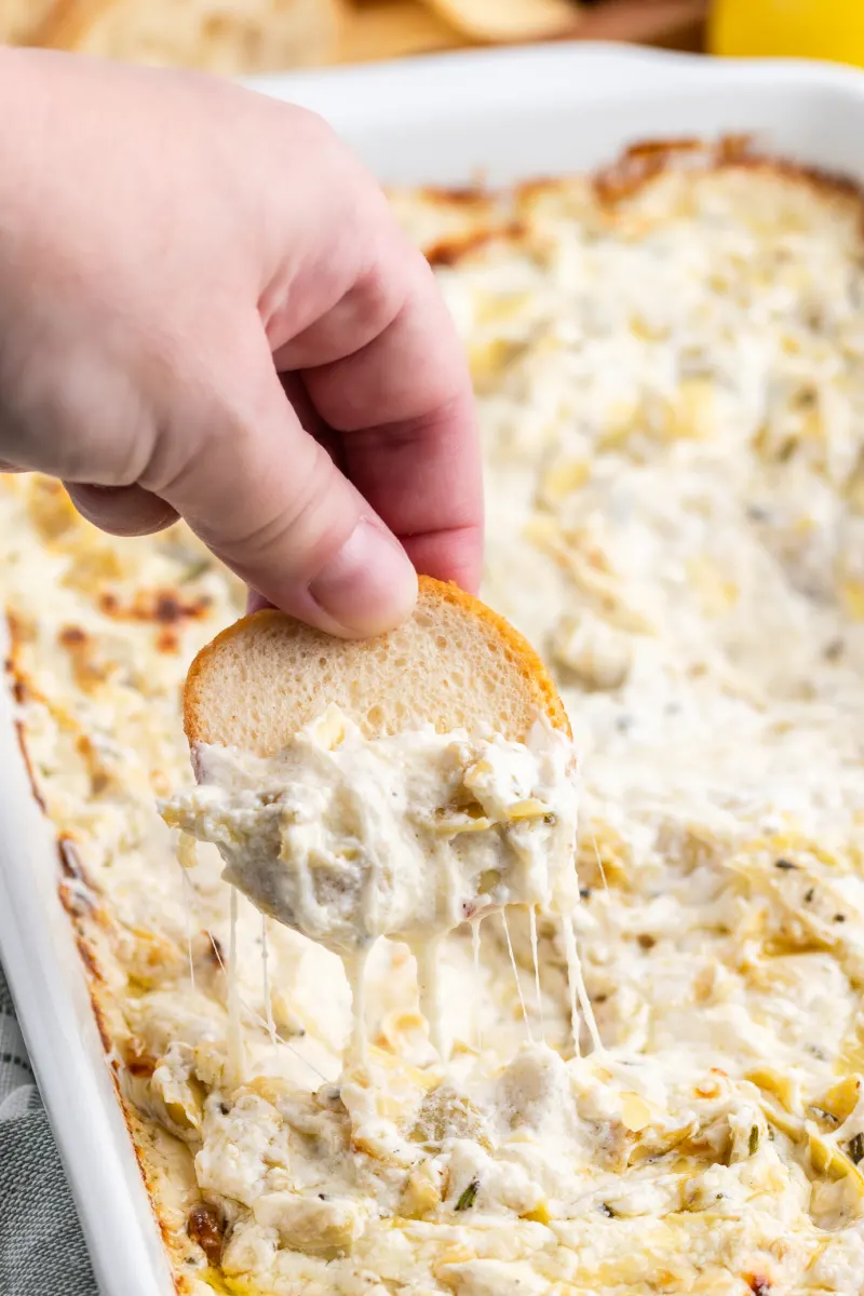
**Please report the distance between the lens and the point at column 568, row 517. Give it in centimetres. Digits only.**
45.6

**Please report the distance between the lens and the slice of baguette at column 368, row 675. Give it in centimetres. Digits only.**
34.3

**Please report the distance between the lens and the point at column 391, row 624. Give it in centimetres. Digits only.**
34.4

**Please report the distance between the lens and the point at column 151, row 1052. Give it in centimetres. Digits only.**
34.2

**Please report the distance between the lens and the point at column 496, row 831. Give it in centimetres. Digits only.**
32.2

